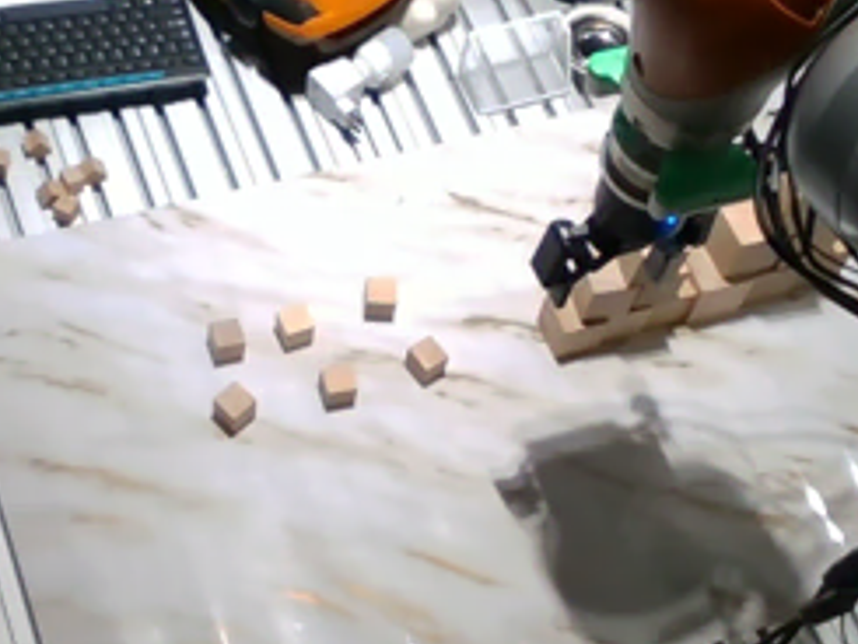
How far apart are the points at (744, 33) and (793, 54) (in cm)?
4.4
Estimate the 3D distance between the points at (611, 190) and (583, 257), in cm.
8.1
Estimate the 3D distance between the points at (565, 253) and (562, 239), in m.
0.01
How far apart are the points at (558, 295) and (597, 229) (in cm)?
8.9
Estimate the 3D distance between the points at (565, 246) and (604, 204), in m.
0.04
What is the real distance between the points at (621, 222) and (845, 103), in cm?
35.6
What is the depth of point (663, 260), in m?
1.32
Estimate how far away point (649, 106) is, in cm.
108.6
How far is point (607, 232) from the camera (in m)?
1.24
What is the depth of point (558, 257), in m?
1.24
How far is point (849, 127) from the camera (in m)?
0.86
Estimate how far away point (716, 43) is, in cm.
99.1
